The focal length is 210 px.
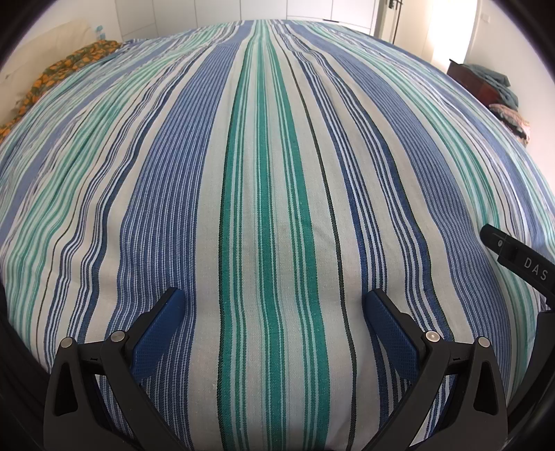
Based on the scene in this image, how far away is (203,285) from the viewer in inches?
4.00

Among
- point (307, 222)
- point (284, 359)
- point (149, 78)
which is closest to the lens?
point (284, 359)

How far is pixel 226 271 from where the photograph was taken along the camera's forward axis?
0.342 feet

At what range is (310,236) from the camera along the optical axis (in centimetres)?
11.1

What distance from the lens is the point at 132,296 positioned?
9.7 centimetres

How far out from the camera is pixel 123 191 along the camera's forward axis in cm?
12.2

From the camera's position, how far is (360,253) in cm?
10.9

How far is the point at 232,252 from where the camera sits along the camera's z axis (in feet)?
0.35

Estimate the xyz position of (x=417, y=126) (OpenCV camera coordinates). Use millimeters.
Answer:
(140, -101, 158)

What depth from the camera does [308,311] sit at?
9.8 cm

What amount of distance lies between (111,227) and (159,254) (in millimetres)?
44

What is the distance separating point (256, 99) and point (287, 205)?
117 millimetres

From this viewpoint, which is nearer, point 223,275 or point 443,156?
point 223,275

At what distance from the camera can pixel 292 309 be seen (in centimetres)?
9.8

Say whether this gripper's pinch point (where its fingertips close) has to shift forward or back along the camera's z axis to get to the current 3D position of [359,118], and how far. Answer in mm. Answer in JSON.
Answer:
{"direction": "forward", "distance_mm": 28}

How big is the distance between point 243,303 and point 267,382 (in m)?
0.04

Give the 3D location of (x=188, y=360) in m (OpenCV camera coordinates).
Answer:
(-0.043, 0.064, 0.084)

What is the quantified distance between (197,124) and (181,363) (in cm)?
16.8

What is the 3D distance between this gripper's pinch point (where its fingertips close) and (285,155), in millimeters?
84

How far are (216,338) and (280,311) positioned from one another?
0.03 metres

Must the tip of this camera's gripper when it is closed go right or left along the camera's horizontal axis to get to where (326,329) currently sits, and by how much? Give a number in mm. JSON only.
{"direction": "right", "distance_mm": 25}

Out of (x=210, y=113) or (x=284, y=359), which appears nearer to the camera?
(x=284, y=359)

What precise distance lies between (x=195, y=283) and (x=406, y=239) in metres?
0.12

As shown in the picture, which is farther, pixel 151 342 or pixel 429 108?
pixel 429 108

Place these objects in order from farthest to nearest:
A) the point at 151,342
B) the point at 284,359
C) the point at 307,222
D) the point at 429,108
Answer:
the point at 429,108, the point at 307,222, the point at 284,359, the point at 151,342

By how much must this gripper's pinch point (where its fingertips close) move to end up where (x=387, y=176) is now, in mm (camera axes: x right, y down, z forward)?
(80, -72, 3)

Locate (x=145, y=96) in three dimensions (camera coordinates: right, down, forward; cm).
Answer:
(-16.1, -16.5, 19.1)
